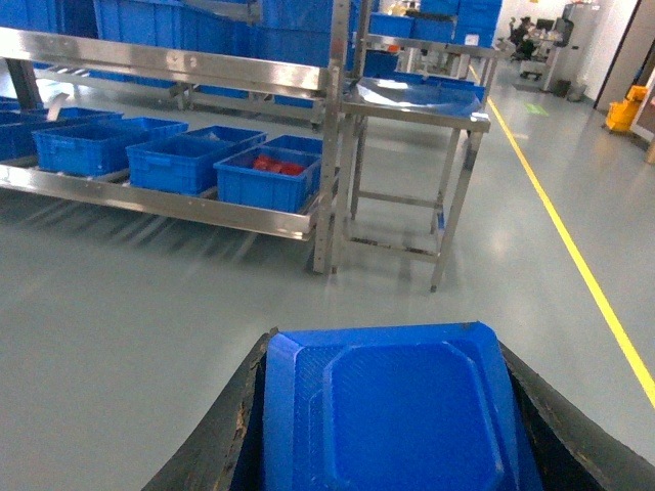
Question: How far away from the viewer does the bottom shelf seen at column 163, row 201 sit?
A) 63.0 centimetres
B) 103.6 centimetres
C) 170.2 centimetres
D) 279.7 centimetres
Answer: C)

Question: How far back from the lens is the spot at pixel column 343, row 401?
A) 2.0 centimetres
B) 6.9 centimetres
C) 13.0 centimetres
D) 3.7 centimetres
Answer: B)

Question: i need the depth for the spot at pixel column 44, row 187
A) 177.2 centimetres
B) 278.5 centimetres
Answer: A)

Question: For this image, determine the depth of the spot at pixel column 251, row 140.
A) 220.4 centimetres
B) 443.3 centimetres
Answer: A)

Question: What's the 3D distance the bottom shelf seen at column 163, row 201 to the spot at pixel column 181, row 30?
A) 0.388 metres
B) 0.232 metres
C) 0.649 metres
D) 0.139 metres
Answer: C)

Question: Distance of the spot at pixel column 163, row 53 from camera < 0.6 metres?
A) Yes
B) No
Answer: B)

